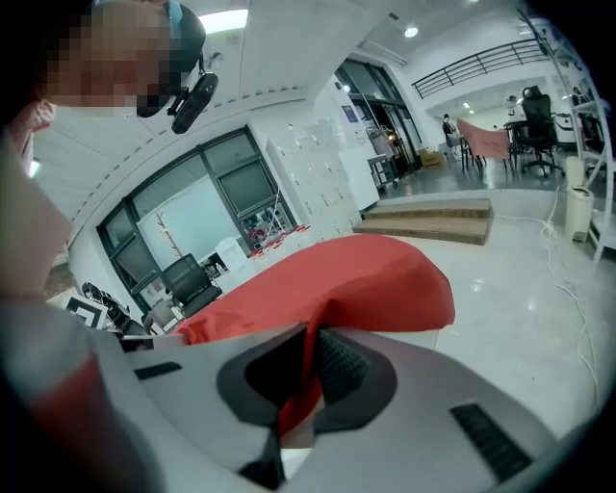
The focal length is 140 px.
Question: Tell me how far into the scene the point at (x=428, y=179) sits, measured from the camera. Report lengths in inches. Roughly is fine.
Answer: 89 inches.

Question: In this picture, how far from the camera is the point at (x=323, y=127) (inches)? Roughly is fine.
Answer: 74 inches.

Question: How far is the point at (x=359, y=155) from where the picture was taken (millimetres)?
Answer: 2154 millimetres.

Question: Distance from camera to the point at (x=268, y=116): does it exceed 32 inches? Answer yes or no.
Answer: Yes.

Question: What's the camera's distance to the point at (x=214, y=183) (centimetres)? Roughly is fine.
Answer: 205 centimetres.

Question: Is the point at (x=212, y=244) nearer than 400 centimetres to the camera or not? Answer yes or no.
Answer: Yes.

